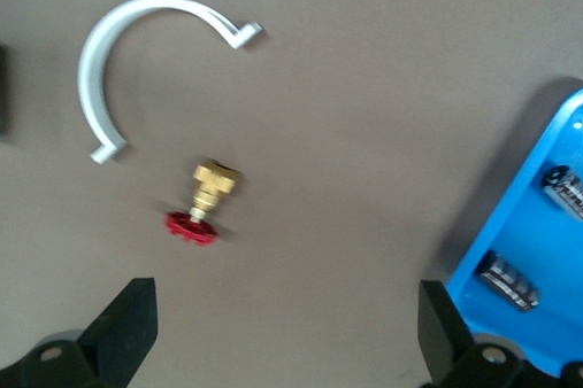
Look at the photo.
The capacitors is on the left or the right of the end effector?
right
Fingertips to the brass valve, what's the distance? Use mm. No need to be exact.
266 millimetres
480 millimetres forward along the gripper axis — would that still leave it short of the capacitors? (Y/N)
N
